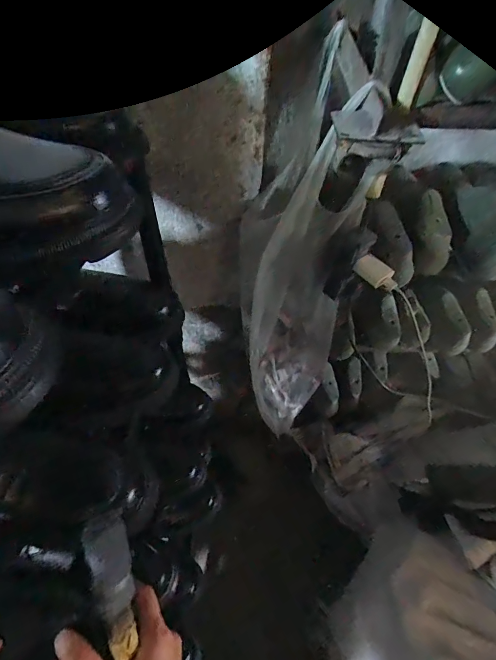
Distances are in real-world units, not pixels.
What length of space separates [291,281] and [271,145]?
1.017 feet

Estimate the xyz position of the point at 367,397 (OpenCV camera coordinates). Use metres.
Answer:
(0.328, 0.187, 1.007)

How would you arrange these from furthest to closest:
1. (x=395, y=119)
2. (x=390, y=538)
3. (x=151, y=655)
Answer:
1. (x=390, y=538)
2. (x=395, y=119)
3. (x=151, y=655)

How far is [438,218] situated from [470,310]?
368mm

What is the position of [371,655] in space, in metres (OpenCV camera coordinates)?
(0.226, 0.596, 0.671)

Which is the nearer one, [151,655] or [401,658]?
[151,655]

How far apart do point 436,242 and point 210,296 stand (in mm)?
457

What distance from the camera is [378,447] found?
3.324 ft

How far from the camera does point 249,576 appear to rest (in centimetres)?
92.7

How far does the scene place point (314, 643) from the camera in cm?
79.8

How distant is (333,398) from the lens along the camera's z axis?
937 millimetres

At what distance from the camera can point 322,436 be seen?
42.15 inches

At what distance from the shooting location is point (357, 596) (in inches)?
30.14

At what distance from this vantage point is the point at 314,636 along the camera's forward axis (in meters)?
0.800

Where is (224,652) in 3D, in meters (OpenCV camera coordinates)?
(-0.058, 0.785, 0.891)

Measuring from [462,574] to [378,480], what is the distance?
0.251m

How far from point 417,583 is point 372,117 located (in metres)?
0.804

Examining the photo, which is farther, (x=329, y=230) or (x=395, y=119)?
(x=329, y=230)

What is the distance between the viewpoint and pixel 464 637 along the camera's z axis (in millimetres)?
646

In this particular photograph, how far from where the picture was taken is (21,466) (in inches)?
13.03

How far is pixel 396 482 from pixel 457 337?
37.8 cm

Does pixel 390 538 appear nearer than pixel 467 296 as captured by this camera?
No

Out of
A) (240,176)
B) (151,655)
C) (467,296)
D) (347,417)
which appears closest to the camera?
(151,655)
